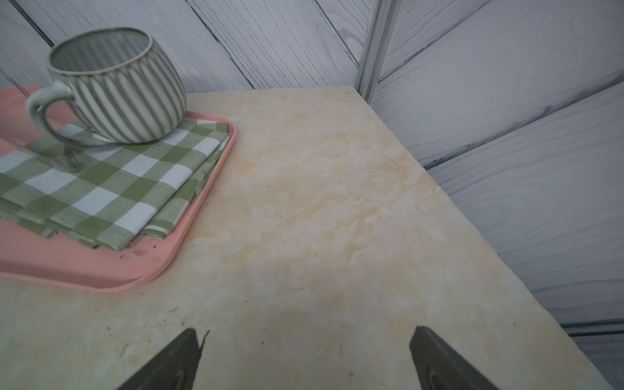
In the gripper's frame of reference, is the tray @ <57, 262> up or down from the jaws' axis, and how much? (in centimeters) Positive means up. -2.4
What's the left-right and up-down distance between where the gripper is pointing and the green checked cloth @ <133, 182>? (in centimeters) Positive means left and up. +17.4, +0.9
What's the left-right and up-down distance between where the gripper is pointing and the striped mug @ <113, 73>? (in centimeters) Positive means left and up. +18.5, +9.7
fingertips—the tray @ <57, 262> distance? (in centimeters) 20.5
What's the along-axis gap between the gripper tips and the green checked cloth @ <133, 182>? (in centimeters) 13.7
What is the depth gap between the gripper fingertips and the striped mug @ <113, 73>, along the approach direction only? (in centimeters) 17.1
